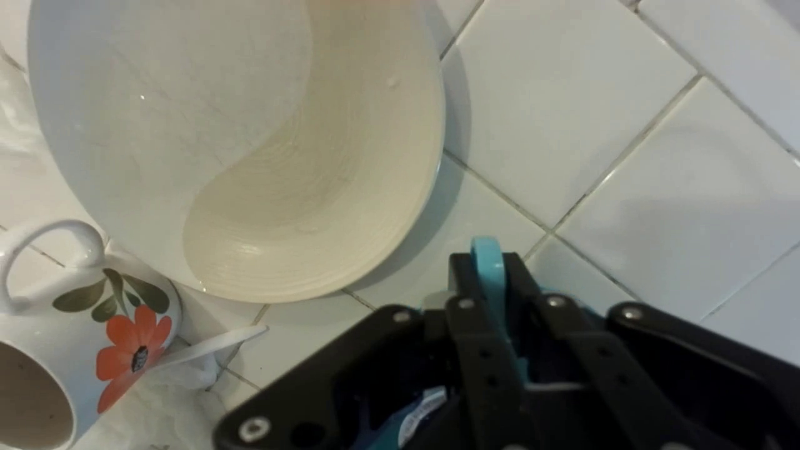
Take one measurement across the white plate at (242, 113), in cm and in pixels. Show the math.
True size ≈ 21.7 cm
Edge pixels: (51, 151), (440, 151)
Apparent size = 440 − 51 = 389 px
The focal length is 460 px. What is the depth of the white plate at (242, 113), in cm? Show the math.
Depth = focal length × true size ÷ apparent size = 460 × 21.7 ÷ 389 = 25.7 cm
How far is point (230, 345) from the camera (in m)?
0.331
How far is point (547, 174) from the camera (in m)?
0.258
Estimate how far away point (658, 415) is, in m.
0.077
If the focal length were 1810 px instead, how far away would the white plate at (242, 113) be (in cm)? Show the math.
Depth = focal length × true size ÷ apparent size = 1810 × 21.7 ÷ 389 = 101.0 cm
